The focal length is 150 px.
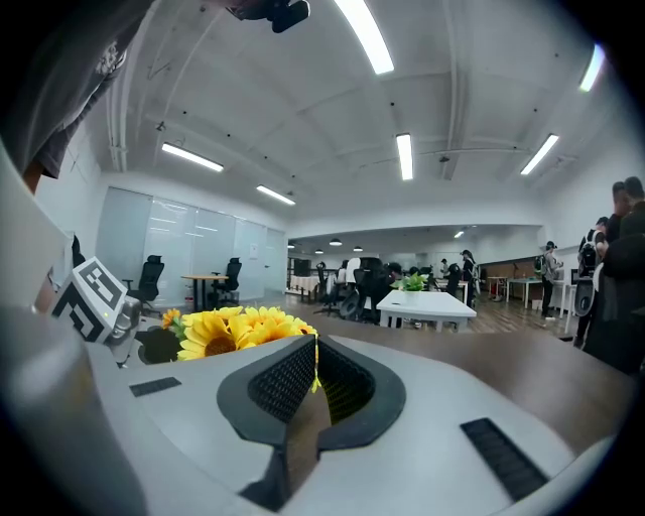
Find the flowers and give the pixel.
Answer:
(233,330)

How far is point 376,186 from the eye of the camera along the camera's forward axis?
4.034 m

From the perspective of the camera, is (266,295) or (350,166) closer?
(350,166)

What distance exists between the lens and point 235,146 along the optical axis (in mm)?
2661

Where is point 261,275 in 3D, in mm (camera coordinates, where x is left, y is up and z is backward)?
(1922, -536, -4628)

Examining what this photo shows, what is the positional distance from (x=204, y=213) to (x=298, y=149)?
2.849m

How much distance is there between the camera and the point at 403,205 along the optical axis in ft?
12.120

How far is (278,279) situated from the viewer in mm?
5147

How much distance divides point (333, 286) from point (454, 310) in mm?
2354

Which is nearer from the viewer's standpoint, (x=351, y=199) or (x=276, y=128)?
(x=276, y=128)

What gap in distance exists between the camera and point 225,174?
3.538 metres

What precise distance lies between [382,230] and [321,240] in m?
2.396

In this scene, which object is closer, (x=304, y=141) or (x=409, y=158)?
(x=409, y=158)

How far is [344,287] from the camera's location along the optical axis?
2995 millimetres

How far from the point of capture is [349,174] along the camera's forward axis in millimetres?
3919

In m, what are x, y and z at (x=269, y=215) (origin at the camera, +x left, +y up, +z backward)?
(1.773, 1.482, -4.886)

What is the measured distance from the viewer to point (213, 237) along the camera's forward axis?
3.474m

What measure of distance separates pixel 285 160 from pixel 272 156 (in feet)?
1.140
